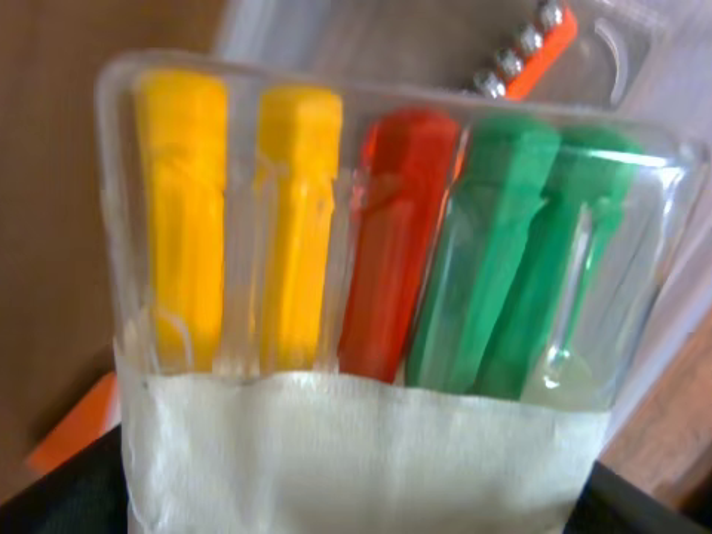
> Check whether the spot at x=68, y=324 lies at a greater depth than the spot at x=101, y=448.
Yes
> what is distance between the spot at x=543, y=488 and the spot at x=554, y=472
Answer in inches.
0.1 inches
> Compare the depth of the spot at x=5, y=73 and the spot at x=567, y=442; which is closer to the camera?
The spot at x=567, y=442
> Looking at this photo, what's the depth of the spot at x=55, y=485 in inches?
2.5 inches
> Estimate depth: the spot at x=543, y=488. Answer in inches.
2.6 inches
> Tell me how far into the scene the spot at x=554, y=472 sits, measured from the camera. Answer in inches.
2.6 inches
